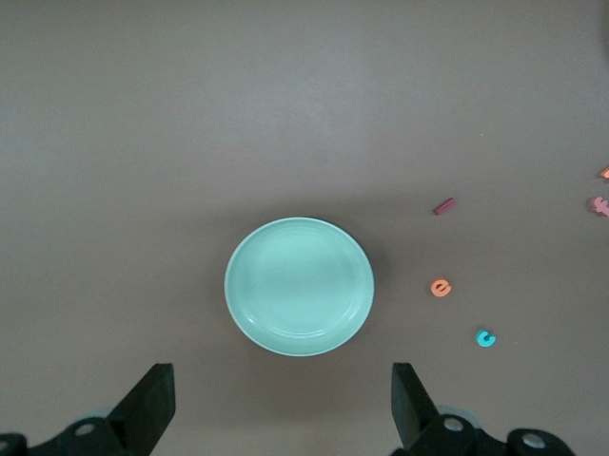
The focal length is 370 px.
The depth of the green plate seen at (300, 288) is 20 inches.
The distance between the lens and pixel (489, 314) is 21 inches.
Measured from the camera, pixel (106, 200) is 19 inches away.
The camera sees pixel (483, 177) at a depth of 19 inches.
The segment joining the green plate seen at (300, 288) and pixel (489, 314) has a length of 11 inches.
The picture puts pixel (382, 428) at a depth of 22 inches.
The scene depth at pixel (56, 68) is 18 inches.
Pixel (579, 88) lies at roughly 18 inches from the camera.
